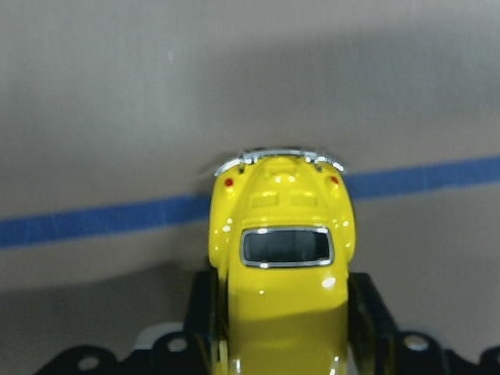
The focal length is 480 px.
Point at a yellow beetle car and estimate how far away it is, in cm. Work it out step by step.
Position in the image: (283, 220)
Opposite edges: (210, 261), (348, 261)
Apparent span = 348 - 210 = 138 px
Actual span: about 4.0 cm
Distance from the camera = focal length * actual span / apparent span = 480 * 4.0 / 138 = 13.9 cm
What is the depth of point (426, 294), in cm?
17.3
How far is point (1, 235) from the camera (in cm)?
15.8
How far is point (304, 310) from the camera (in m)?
0.132
